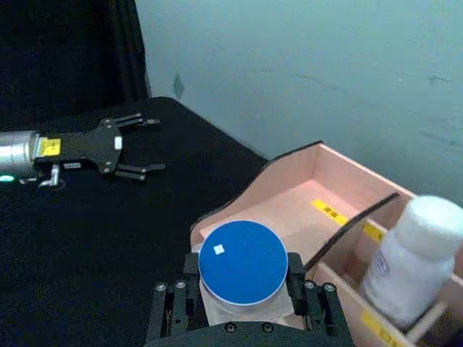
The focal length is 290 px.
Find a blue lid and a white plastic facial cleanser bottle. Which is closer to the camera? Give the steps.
Blue lid: pixel (243, 256), depth ≈ 15.0 cm
White plastic facial cleanser bottle: pixel (412, 264), depth ≈ 18.2 cm
Comparison: 15.0 < 18.2
Answer: blue lid
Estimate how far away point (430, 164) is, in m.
0.331
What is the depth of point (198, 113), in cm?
76.1
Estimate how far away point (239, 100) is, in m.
0.594
